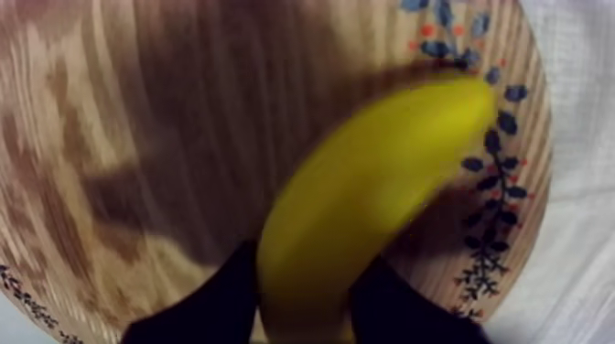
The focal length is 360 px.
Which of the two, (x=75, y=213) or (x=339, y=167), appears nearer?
(x=339, y=167)

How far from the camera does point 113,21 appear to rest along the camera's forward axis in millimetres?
90

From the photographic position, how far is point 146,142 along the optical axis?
112mm

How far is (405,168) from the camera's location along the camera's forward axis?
3.26 inches

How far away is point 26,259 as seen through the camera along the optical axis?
0.148 meters

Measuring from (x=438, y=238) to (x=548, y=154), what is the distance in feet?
0.159

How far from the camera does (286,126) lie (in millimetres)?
108

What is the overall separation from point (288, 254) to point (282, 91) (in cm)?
4.7

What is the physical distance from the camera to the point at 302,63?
9.6 cm

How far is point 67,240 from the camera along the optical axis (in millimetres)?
139

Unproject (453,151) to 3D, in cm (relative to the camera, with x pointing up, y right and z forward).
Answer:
(0.6, 3.4, 8.5)

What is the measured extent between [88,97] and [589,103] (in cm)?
18.3

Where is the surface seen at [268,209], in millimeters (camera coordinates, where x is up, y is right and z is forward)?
(-13, -17, 124)

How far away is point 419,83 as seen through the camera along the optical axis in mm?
88

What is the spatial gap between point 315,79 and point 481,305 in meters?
0.115

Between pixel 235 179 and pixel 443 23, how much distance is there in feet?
0.267

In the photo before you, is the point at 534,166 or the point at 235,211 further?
the point at 235,211

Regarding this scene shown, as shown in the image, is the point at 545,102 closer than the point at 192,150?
Yes

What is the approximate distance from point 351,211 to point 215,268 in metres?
0.081

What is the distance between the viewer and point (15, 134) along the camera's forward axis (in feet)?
0.363

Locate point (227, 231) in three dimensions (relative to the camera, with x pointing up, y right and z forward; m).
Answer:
(-0.022, -0.034, 0.130)
